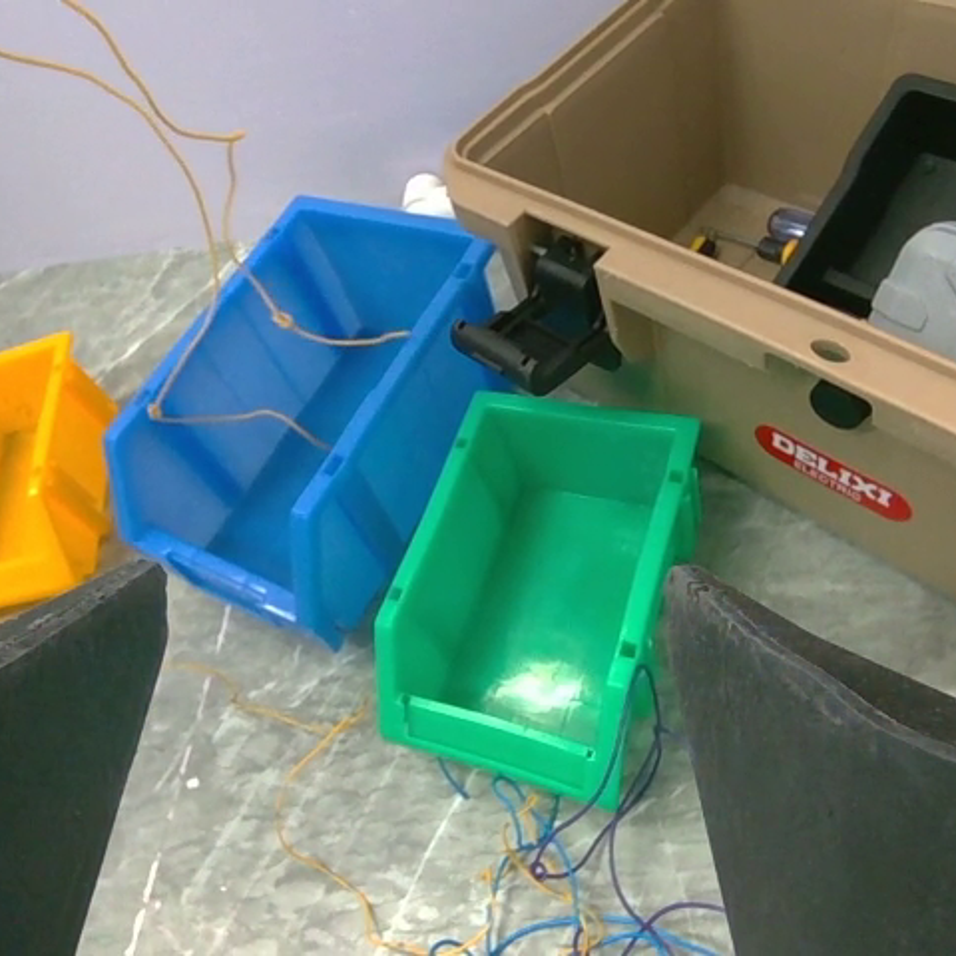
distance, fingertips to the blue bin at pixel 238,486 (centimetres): 44
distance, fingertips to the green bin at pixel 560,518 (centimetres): 36
